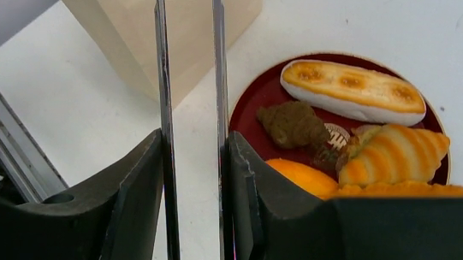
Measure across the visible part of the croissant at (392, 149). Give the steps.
True size ≈ 7.5 cm
Endpoints: (391, 124), (395, 182)
Apparent size = √((395 - 391)² + (182 - 124)²) = 58 px
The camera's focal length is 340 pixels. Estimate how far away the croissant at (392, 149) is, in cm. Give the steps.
Depth = focal length · true size / apparent size = 340 · 7.5 / 58 = 44.0 cm
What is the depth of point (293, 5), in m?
0.62
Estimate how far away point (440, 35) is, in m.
0.55
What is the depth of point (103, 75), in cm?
62.3
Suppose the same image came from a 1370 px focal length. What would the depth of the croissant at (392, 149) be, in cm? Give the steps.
Depth = focal length · true size / apparent size = 1370 · 7.5 / 58 = 177.2 cm
